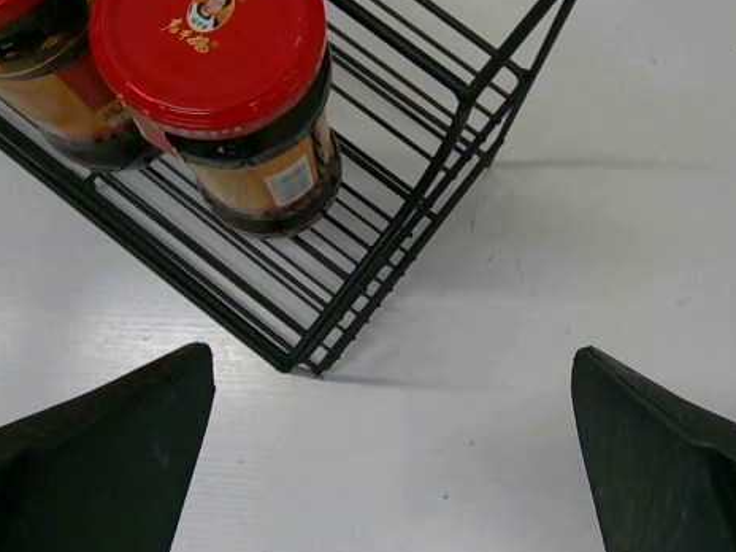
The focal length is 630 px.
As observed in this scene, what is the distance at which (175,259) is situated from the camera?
0.44 meters

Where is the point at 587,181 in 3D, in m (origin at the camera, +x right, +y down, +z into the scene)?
(0.163, -0.070, 0.453)

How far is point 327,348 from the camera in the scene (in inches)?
16.70

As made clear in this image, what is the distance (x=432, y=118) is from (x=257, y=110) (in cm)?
30.2

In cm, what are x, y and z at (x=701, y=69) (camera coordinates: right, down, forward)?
(26.0, -16.2, 46.5)

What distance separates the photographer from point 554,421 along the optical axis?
1.395ft

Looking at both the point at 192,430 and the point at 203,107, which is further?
the point at 203,107

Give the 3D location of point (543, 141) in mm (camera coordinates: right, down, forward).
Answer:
(131, -100, 458)

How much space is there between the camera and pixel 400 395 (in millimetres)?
431

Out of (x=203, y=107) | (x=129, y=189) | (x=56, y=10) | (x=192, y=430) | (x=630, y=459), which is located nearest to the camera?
(x=630, y=459)

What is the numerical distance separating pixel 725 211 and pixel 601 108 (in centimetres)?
12.1

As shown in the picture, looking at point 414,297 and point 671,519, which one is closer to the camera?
point 671,519

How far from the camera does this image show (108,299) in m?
0.45

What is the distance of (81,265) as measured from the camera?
450mm

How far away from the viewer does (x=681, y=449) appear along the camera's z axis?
0.08 metres

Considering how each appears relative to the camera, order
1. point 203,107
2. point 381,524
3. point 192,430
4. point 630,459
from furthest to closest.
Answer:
1. point 381,524
2. point 203,107
3. point 192,430
4. point 630,459

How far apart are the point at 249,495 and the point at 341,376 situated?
10.0 cm

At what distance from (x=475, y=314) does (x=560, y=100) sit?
177 mm

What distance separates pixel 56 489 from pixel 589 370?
0.10m

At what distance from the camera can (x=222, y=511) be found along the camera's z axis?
1.382ft

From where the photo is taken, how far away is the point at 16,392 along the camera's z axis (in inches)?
17.19

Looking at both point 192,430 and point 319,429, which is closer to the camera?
point 192,430

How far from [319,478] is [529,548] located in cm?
14.9
